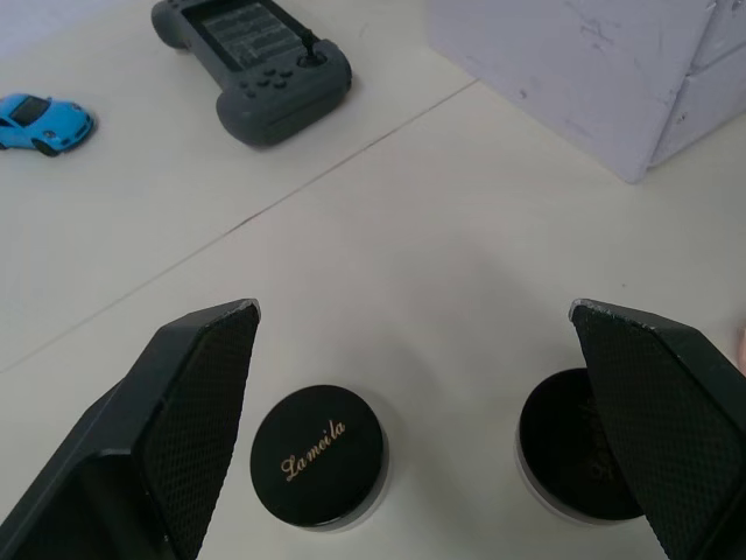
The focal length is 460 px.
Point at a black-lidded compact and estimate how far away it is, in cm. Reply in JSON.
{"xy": [319, 452], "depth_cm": 16.8}
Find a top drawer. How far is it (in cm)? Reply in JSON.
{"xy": [726, 29], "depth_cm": 18.1}
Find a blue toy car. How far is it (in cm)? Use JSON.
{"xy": [48, 125], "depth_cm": 33.9}
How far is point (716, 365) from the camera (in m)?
0.07
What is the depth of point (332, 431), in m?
0.17
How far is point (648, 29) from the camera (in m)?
0.19
